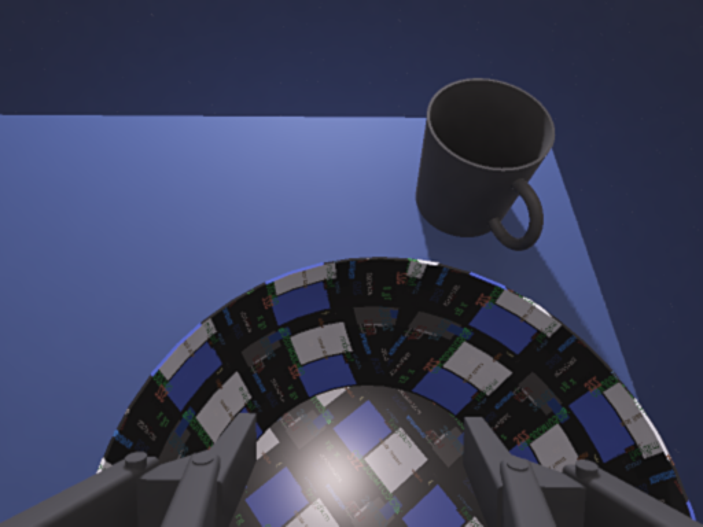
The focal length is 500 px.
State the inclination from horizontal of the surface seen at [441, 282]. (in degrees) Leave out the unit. 85
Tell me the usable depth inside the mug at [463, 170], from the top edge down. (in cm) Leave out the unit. 9.0
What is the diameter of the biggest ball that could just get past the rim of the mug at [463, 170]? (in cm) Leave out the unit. 9.0
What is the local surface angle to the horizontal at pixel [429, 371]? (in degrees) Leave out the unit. 65
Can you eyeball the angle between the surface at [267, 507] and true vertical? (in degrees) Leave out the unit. 90
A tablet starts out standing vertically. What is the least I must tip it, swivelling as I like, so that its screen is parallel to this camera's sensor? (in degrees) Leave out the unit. 59
